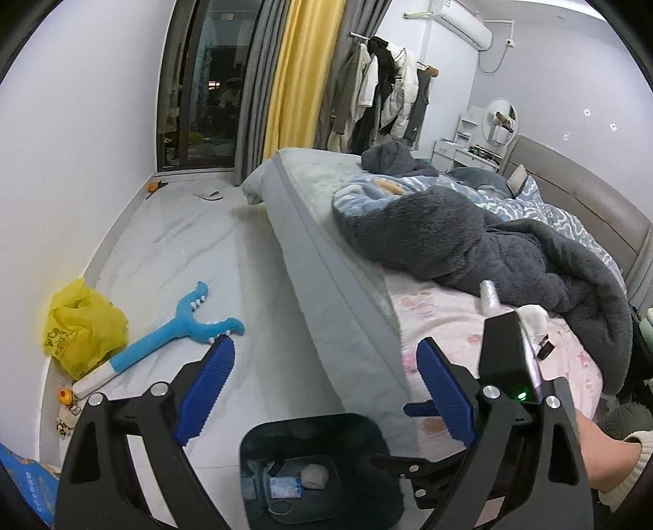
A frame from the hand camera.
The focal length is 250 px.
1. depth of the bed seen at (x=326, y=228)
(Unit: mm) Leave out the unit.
546
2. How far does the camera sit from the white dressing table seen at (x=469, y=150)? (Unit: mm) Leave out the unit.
2006
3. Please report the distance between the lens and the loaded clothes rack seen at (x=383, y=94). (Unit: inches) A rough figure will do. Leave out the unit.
60
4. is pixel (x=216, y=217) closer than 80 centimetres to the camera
nope
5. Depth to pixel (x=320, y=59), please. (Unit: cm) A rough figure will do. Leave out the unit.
137
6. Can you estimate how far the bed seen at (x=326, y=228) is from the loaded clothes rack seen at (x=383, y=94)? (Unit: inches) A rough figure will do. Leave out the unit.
65
